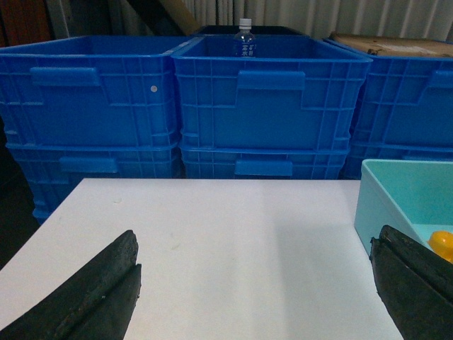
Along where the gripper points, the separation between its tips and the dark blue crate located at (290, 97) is 15.6 inches.
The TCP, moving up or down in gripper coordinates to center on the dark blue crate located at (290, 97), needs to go 2.3 inches down.
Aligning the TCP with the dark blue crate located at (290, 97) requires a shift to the right.
